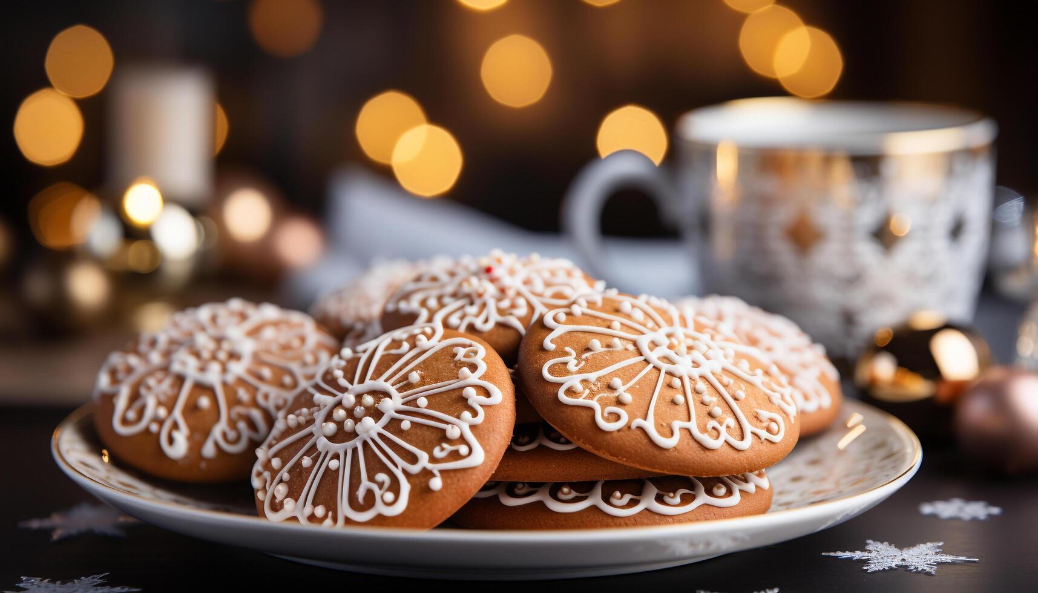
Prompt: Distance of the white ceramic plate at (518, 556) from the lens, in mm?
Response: About 321 mm from the camera.

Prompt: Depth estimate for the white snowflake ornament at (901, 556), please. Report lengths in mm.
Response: The white snowflake ornament at (901, 556) sits about 370 mm away.

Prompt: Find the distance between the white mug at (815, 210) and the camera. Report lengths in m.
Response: I'd estimate 0.523 m.

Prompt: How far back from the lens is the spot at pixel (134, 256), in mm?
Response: Approximately 731 mm.

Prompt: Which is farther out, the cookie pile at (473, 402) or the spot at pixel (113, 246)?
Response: That's the spot at pixel (113, 246).

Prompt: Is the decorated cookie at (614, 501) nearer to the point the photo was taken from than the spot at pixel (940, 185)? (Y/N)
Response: Y.

